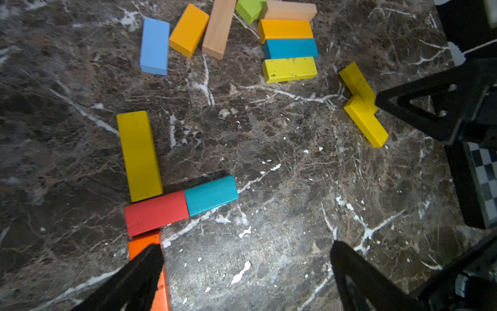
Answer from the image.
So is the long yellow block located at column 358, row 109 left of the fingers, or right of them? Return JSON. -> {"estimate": "right"}
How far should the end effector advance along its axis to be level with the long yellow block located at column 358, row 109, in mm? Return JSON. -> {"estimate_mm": 233}
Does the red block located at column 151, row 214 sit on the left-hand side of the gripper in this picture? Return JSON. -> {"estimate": true}
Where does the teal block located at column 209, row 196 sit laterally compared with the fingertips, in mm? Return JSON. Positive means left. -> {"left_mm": 40}
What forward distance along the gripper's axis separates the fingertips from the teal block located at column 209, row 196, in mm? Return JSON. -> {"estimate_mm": 97}
